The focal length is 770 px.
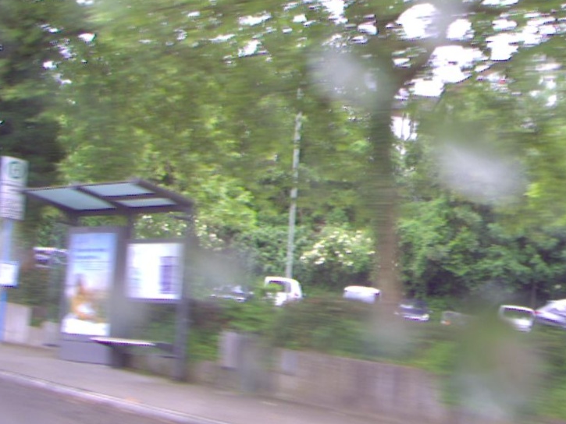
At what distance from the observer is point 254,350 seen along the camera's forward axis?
12.1 m

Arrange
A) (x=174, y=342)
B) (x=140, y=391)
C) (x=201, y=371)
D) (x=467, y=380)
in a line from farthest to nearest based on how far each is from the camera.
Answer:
(x=174, y=342) > (x=201, y=371) > (x=140, y=391) > (x=467, y=380)

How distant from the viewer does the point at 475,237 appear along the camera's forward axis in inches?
1520

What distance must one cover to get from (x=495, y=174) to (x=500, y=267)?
22.8 m

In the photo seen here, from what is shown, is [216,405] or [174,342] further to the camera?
[174,342]

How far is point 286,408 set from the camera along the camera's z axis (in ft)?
35.2

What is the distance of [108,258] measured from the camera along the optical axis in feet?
46.0

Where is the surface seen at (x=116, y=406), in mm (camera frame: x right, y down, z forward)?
(-2168, 2483, 10464)

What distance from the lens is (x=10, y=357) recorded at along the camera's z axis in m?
14.4

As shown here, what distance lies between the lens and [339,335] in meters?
11.3

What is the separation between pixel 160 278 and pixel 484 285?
2761 cm

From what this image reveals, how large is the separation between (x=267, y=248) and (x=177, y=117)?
23638 millimetres

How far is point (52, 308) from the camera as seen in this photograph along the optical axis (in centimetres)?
1659

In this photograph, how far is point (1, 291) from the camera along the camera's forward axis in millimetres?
17479

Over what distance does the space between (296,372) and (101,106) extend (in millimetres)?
10005

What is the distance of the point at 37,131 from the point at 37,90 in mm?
813

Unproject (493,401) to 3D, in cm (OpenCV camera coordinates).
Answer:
(263, 227, 926)

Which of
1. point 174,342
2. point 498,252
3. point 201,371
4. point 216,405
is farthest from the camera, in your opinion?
point 498,252

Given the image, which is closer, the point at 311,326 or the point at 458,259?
the point at 311,326

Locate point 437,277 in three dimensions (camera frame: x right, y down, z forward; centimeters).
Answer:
(800, 316, 3945)

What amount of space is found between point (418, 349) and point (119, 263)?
19.0 ft

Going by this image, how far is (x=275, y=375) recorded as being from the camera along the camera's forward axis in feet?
38.0

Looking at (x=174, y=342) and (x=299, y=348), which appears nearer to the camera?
(x=299, y=348)
